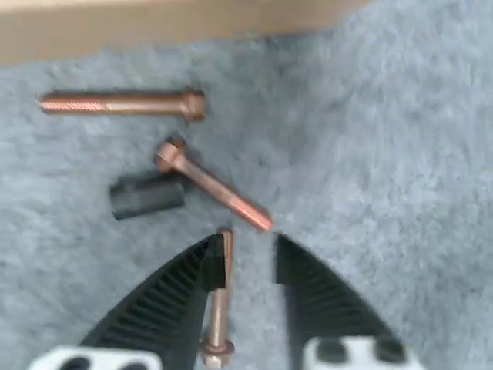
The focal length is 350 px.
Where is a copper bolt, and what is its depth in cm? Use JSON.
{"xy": [187, 104], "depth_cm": 16.8}
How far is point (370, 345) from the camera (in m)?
0.077
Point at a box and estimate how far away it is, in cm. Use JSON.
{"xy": [38, 28], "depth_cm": 11.7}
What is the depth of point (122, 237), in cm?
18.1
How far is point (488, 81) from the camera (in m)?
0.229
